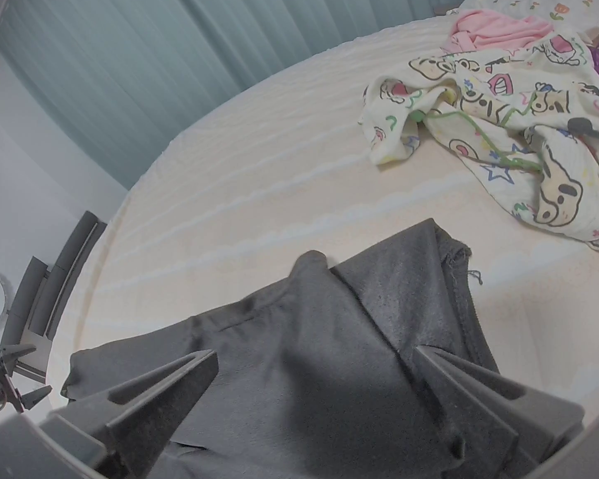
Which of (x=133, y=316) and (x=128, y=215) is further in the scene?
(x=128, y=215)

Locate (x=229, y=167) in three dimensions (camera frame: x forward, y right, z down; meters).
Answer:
(0.357, -0.121, -0.126)

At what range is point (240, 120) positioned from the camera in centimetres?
54.4

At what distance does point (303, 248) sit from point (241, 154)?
27.5 centimetres

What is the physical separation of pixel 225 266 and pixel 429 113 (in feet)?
0.766

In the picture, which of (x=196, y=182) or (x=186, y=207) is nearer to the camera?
(x=186, y=207)

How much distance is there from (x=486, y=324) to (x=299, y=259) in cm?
13.0

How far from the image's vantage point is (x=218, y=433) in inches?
4.17

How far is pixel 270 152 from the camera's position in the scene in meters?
0.312

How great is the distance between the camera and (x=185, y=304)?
0.205 metres

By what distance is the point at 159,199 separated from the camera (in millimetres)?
492

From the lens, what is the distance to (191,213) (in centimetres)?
32.4

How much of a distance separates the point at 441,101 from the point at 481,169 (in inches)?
2.55

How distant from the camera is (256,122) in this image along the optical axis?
45.4 centimetres

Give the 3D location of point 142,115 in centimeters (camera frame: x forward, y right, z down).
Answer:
(131.9, -122.6, -96.6)

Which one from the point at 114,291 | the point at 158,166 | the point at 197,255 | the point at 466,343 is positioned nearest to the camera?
the point at 466,343

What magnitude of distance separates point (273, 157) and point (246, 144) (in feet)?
0.426

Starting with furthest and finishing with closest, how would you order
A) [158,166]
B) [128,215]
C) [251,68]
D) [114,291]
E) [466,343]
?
[251,68]
[158,166]
[128,215]
[114,291]
[466,343]

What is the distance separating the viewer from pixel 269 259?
184 mm

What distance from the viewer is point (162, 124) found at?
1400 millimetres

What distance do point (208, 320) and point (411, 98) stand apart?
0.843ft

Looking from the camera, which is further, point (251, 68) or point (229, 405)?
point (251, 68)

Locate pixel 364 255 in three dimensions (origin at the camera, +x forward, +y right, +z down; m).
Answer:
(0.136, 0.042, 0.011)
